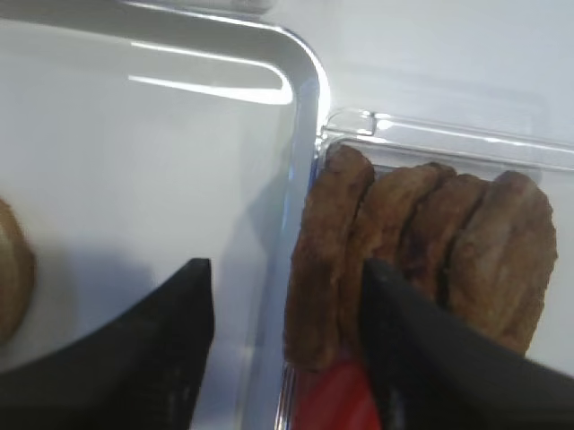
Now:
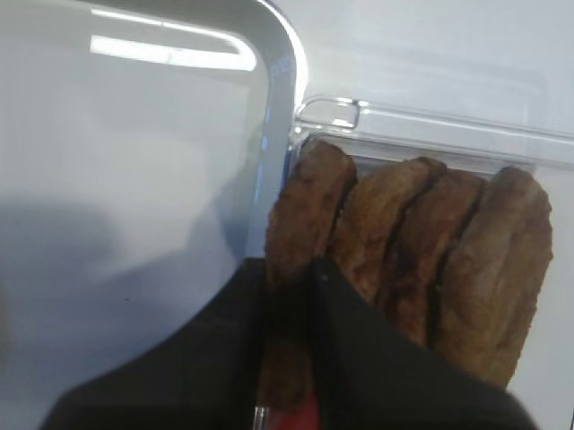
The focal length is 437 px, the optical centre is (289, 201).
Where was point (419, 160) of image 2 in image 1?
[430, 165]
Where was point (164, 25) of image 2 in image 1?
[207, 55]
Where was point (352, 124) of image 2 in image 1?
[371, 132]
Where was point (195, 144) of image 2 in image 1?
[233, 155]
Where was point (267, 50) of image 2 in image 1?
[294, 74]
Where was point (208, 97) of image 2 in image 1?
[244, 114]
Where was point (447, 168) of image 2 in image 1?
[455, 172]
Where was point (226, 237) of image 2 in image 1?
[259, 236]
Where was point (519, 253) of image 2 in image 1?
[520, 244]
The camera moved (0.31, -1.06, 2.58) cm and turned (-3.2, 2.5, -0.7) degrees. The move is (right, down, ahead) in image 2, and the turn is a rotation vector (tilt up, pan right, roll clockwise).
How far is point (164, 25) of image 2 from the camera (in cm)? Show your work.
Match in image 1: (207, 55)
Lens distortion: small
With the camera's turn undone = (207, 55) rotated by (3.2, -2.5, 0.7) degrees = (187, 25)
Disparity in x = 187 − 164 = 23 px
Pixels from centre = 187 − 289 = -102 px
Depth = (focal length × move right − pixels from centre × move ahead) / disparity = (437 × 0.31 − (-102) × 2.58) / 23 = (135.47 − (-263.16)) / 23 = 398.63 / 23 = 17.3 cm
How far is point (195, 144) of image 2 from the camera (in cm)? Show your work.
Match in image 1: (233, 155)
Lens distortion: small
With the camera's turn undone = (233, 155) rotated by (3.2, -2.5, 0.7) degrees = (214, 129)
Disparity in x = 214 − 195 = 19 px
Pixels from centre = 214 − 289 = -75 px
Depth = (focal length × move right − pixels from centre × move ahead) / disparity = (437 × 0.31 − (-75) × 2.58) / 19 = (135.47 − (-193.5)) / 19 = 328.97 / 19 = 17.3 cm
